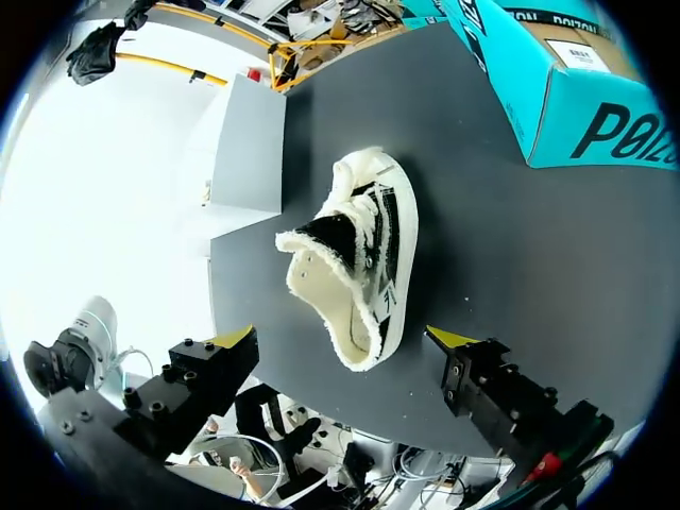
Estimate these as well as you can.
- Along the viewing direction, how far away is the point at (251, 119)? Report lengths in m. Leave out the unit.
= 0.340
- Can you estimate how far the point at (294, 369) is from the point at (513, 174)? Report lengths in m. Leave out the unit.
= 0.452
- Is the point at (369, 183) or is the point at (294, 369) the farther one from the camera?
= point at (294, 369)
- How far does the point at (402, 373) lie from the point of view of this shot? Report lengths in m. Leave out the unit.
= 0.250
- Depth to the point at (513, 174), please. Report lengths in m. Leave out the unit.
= 0.176
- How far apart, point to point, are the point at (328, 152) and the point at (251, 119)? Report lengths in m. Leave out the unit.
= 0.173
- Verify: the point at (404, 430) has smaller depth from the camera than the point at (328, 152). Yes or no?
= Yes
